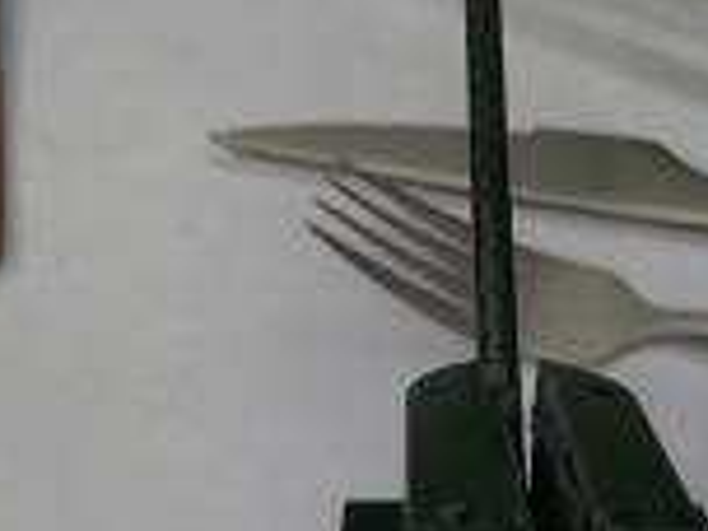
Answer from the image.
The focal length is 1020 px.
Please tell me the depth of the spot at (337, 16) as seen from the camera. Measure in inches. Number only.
10.0

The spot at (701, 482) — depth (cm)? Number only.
16.3

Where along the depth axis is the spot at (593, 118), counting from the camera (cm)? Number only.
21.7

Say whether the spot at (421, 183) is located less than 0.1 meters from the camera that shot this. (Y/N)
N

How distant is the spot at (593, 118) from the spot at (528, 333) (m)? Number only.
0.056

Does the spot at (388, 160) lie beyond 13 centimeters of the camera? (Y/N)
Y

